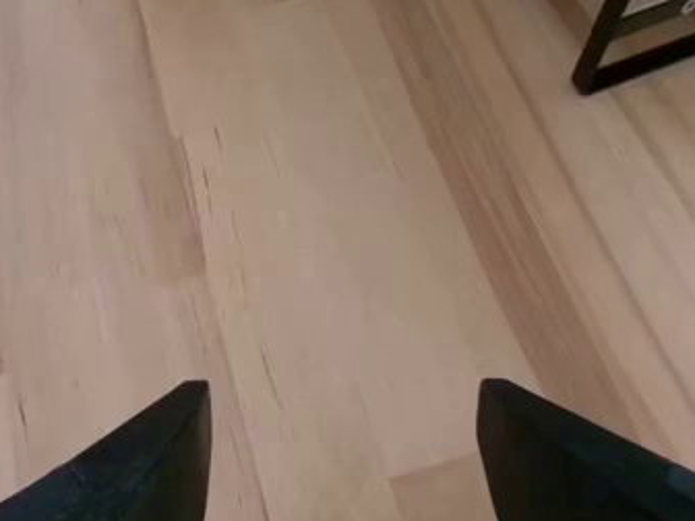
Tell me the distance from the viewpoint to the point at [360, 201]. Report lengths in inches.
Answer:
11.8 inches
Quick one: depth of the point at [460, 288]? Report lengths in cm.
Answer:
28.0 centimetres
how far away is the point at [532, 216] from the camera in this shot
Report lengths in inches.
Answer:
11.6 inches
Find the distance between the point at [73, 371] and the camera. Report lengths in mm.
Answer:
266 millimetres
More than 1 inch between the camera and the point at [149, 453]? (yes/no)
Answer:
yes
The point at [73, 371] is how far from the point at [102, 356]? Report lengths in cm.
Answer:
1.3 centimetres
